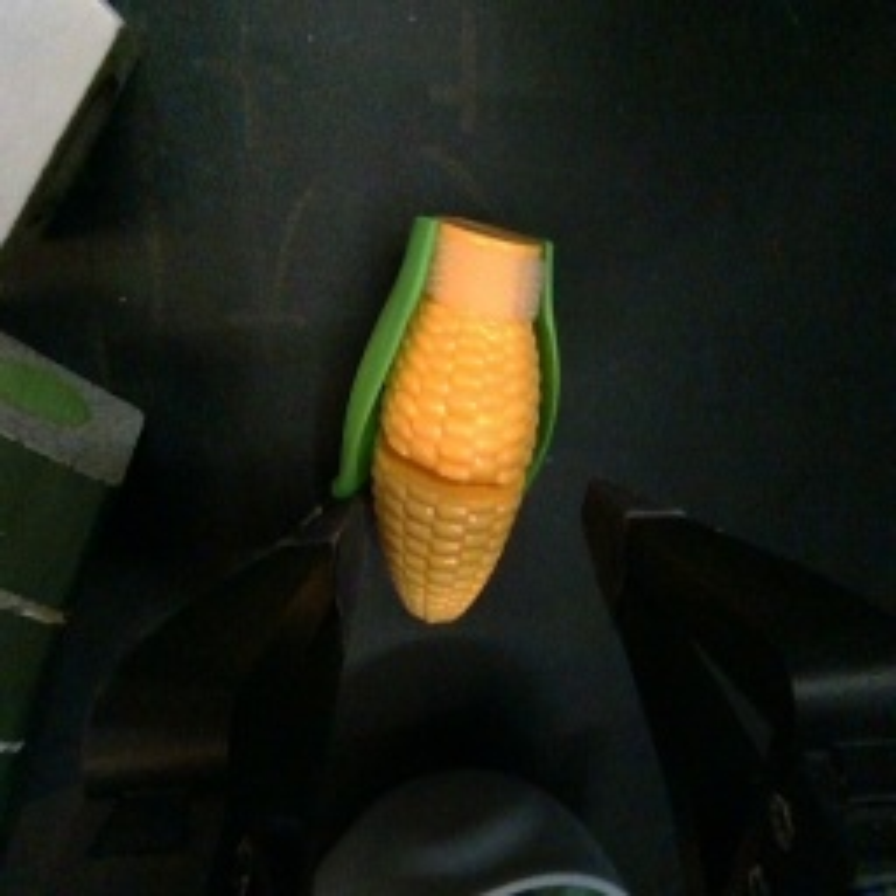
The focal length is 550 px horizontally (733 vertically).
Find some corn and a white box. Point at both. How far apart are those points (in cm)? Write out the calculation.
Corn: at (460, 428), depth ≈ 12.2 cm
White box: at (64, 64), depth ≈ 7.3 cm
Difference across the image ≈ 6.4 cm
Depth difference = 12.2 - 7.3 = 4.9 cm
Total distance = sqrt(difference across the image^2 + depth difference^2) = sqrt(6.4^2 + 4.9^2) = 8.1 cm
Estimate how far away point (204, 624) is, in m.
0.085
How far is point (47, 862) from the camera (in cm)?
14.5
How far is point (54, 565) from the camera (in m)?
0.095
